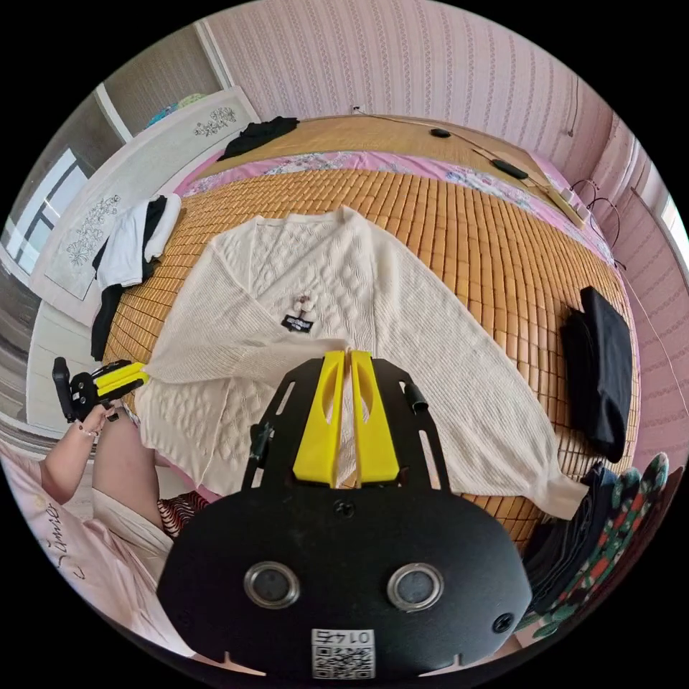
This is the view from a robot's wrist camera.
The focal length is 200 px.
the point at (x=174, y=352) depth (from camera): 34.5 centimeters
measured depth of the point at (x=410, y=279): 32.9 centimeters
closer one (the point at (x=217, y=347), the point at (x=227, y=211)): the point at (x=217, y=347)
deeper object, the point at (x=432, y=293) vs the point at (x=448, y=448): the point at (x=432, y=293)
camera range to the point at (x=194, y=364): 32.7 centimeters
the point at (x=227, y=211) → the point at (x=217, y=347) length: 51.5 centimeters
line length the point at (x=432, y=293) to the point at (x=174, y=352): 52.8 centimeters
